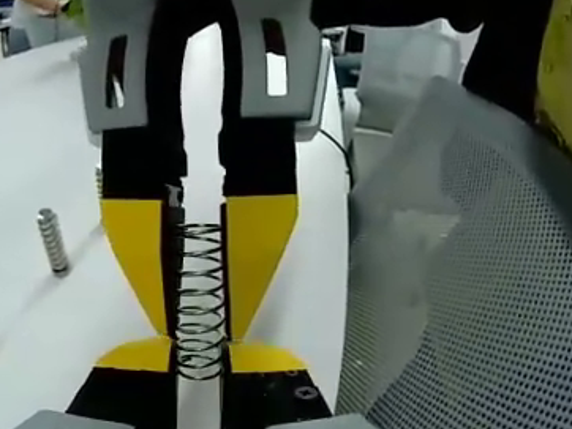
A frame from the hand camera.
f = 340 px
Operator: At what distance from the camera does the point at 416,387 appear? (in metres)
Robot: 0.183 m
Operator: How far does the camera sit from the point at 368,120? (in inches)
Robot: 48.8 in
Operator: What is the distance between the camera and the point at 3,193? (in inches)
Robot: 10.4 in
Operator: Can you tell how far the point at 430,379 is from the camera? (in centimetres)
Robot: 17.8 cm
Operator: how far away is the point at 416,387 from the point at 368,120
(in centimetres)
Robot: 118.0 cm
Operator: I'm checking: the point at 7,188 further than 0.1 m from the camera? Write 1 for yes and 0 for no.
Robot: 1
